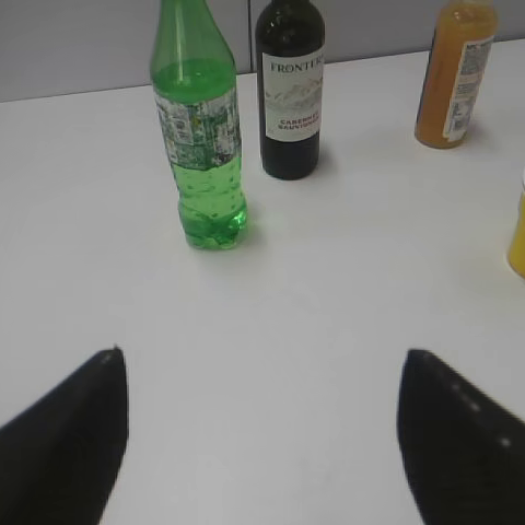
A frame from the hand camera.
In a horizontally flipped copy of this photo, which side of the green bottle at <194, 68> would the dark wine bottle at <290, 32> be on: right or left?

Left.

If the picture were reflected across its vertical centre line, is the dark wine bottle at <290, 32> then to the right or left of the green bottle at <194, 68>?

Left.

